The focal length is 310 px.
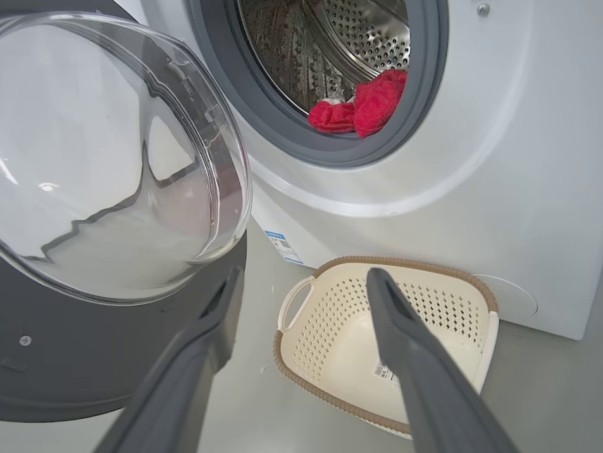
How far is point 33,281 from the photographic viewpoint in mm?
219

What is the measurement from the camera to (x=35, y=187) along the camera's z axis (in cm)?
21.4

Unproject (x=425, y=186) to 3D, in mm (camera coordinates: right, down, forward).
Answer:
(150, -48, 380)

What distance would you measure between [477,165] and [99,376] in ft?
1.285

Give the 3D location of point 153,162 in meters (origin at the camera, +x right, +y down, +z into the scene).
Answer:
(-0.140, -0.060, 0.288)

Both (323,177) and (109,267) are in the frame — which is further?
(323,177)

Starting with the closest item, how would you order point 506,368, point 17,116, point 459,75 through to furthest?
point 17,116
point 459,75
point 506,368

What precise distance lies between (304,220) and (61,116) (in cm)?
39.3

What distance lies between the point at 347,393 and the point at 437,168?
14.80 inches

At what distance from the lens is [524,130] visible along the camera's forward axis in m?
0.254

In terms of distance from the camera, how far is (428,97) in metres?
0.309

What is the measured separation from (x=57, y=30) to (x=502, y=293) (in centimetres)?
56.0

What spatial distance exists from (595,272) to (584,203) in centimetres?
9.6

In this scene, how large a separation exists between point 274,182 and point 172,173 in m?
0.249

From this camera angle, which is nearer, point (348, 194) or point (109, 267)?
point (109, 267)

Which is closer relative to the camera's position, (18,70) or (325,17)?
(18,70)

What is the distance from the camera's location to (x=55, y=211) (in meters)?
0.221

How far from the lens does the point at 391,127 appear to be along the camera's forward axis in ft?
1.172

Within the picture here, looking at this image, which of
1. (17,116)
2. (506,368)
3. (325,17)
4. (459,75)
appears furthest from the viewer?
(325,17)

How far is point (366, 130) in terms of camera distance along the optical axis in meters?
0.439

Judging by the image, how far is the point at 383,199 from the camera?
0.439 meters

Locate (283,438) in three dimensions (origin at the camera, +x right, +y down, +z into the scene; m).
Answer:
(-0.031, 0.352, 0.512)

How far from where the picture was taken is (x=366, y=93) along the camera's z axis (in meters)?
0.441
